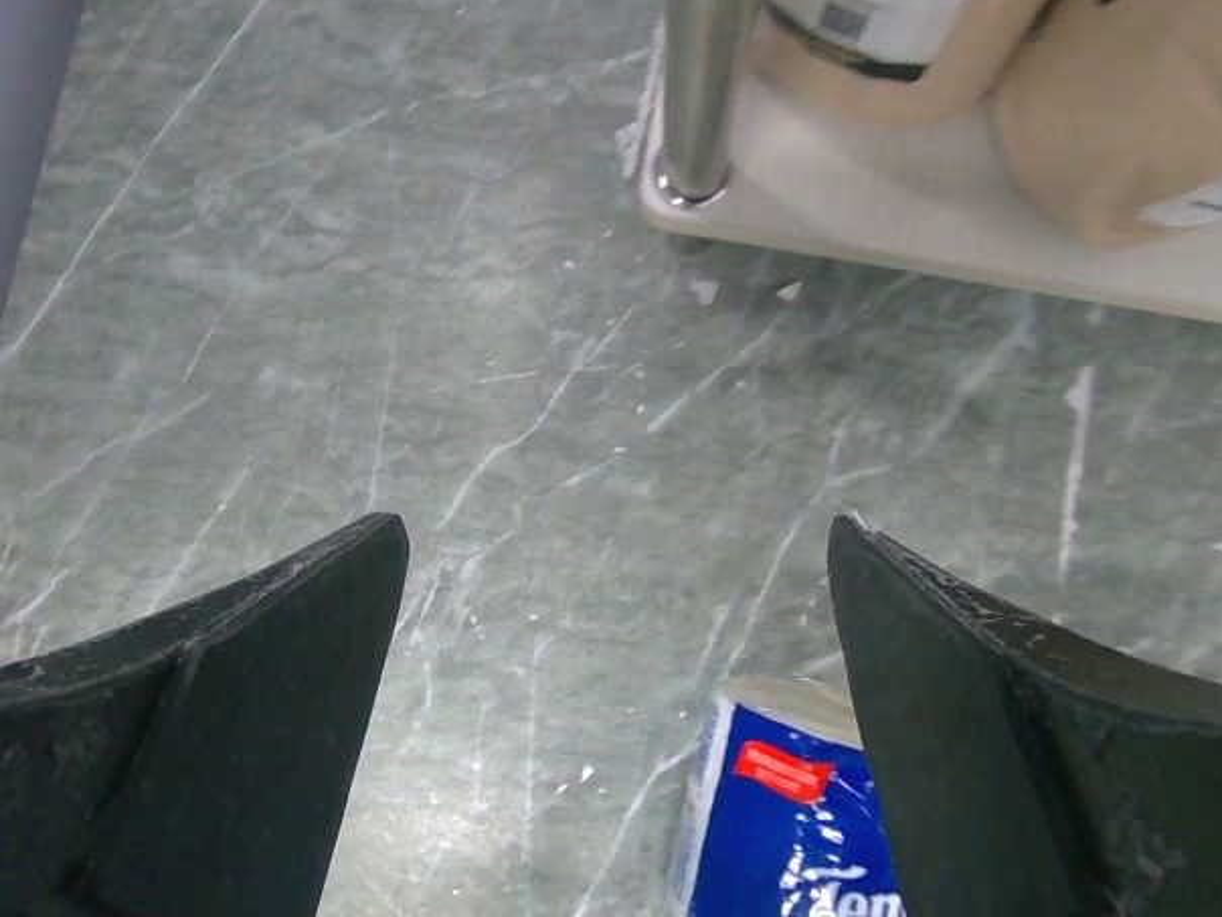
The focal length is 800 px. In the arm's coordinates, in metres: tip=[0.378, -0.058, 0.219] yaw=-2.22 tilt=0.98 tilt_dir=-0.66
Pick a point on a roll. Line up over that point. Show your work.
Roll: pixel (779, 830)
Going straight down, the gripper lands at: (652, 532)
Gap right in the picture ≈ 0.041 m
Gap up in the picture ≈ -0.094 m
Picture right, in the arm's axes = (cos(yaw), sin(yaw)) = (cos(-2.22), sin(-2.22)) = (-0.605, -0.797)
Picture up, in the arm's axes = (-sin(yaw), cos(yaw)) = (0.797, -0.605)
Move = gap right * picture right + gap up * picture up = 0.041 * (-0.605, -0.797) + (-0.094) * (0.797, -0.605) = (-0.100, 0.024) m
Goal = tip + move = (0.378, -0.058) + (-0.100, 0.024) = (0.278, -0.034) m
Distance to move = sqrt((-0.100)^2 + 0.024^2) = 0.103 m
Lined up to begin with (within 0.02 m)? 0.103 >= 0.02, so no
